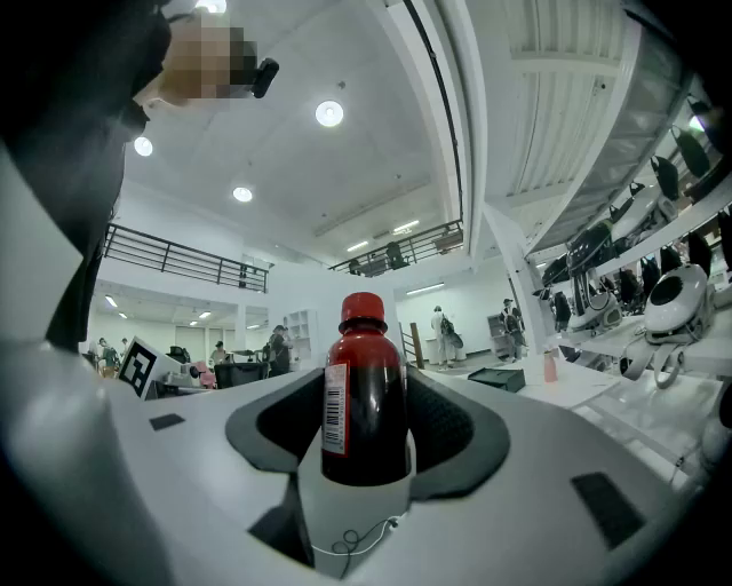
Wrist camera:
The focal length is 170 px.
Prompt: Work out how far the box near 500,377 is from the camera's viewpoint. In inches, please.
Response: 24.4 in

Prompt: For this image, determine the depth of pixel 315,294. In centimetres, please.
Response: 410.7 cm

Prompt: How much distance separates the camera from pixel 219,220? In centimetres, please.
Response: 463.3 cm

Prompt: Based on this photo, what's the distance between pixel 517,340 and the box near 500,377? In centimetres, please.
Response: 447.4 cm

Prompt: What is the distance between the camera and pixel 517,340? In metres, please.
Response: 3.546 m

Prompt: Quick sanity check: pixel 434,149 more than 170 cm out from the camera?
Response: Yep

